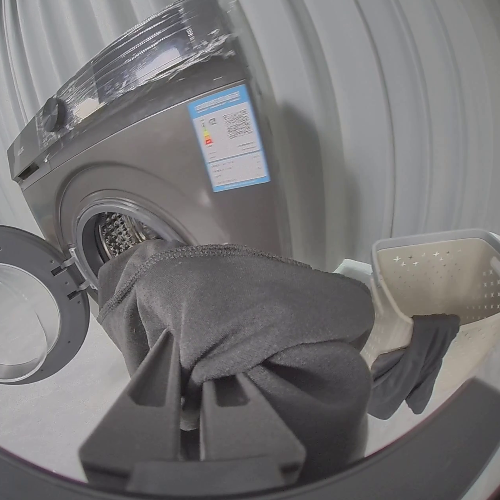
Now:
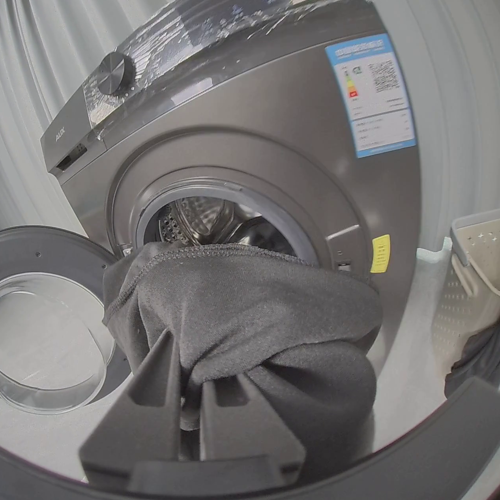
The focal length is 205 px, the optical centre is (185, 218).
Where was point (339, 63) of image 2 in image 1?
[198, 116]
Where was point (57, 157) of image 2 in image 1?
[18, 169]
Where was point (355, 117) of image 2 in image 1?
[211, 160]
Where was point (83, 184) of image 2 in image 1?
[37, 194]
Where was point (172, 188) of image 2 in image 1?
[96, 204]
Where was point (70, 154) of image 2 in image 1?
[28, 168]
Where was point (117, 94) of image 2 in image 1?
[54, 130]
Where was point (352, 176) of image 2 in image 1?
[211, 206]
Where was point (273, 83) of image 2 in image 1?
[152, 133]
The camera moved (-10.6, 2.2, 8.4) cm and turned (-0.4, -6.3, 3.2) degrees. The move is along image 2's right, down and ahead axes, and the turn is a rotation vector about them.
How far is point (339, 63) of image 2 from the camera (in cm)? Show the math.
Match in image 1: (198, 116)
Lens distortion: too large to triangulate
Depth by eye ≈ 12.9 cm
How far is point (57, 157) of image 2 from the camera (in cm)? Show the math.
Match in image 1: (18, 169)
Lens distortion: too large to triangulate
Depth by eye ≈ 36.5 cm
